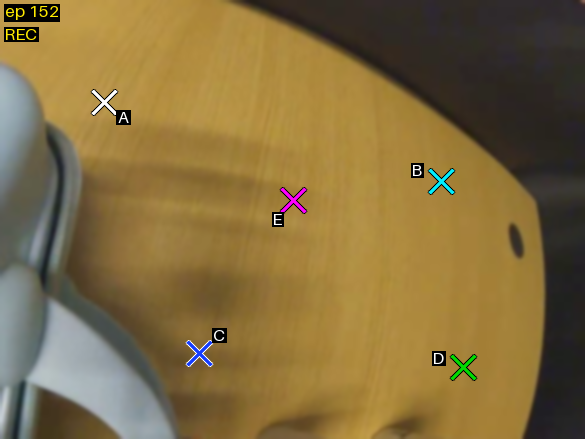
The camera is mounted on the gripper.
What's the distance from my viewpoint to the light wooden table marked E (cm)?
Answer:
33.3
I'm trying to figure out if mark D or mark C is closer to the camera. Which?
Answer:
mark C
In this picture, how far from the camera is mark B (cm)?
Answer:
50.6
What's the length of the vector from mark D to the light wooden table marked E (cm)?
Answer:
32.9
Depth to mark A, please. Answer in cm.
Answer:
26.1
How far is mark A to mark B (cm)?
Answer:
42.8
